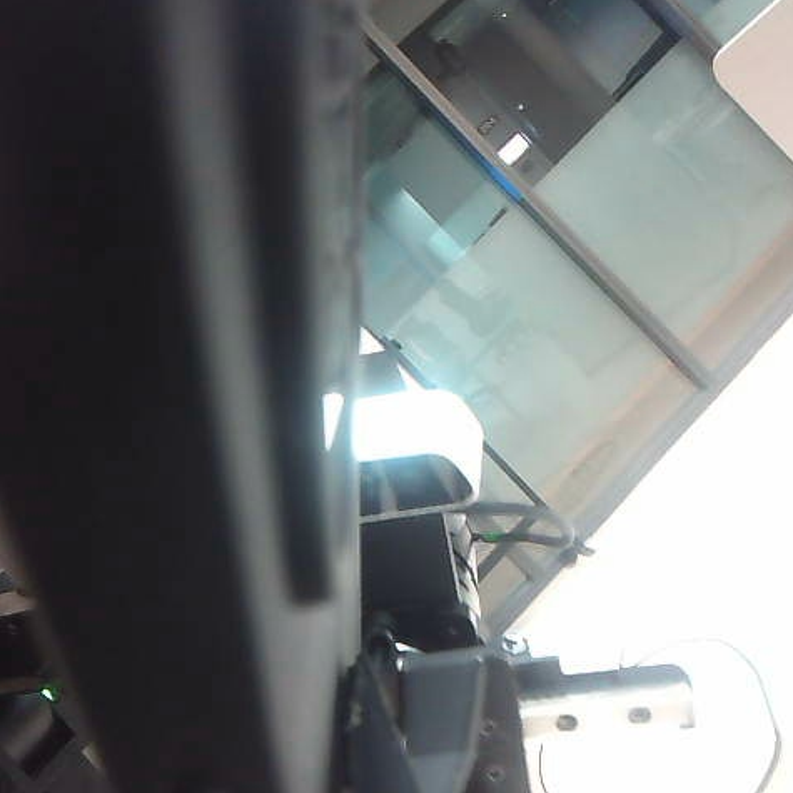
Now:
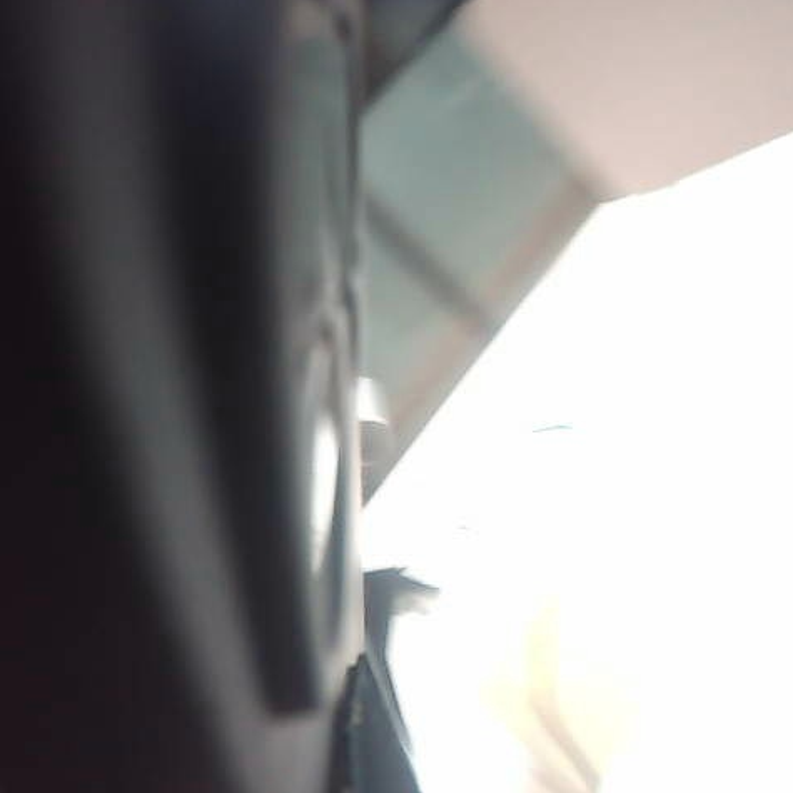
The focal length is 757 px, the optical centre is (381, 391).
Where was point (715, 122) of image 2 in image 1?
out of view
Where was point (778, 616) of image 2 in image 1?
out of view
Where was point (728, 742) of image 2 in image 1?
out of view
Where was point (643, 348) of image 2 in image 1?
out of view
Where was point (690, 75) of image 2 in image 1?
out of view
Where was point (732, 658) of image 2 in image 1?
out of view
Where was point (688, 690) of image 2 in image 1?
out of view
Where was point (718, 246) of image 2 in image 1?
out of view
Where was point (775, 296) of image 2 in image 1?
out of view
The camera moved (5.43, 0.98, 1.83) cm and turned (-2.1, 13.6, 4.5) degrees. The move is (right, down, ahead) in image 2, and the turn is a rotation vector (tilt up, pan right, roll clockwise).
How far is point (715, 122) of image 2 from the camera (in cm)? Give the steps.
Same point in image 1: out of view, so can't triangulate
Depth ≈ 82.3 cm
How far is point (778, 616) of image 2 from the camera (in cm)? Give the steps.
Same point in image 1: out of view, so can't triangulate
Depth ≈ 40.3 cm
